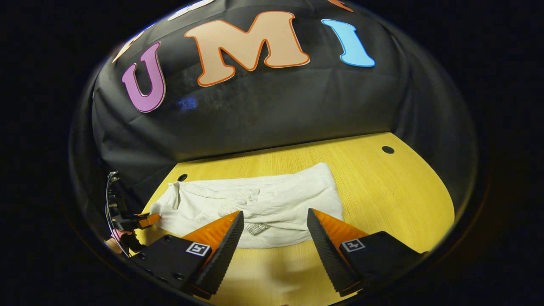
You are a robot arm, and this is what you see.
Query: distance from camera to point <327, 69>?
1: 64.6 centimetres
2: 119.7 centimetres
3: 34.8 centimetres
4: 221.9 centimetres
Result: 3
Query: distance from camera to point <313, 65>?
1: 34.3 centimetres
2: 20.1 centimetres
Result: 1
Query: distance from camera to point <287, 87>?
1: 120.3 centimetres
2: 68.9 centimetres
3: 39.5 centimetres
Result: 3
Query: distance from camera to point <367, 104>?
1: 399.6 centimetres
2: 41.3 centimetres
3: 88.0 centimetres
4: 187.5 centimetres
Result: 2
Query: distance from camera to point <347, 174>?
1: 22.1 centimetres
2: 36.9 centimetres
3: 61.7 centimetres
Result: 2
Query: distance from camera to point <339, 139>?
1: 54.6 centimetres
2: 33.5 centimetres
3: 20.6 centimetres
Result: 1
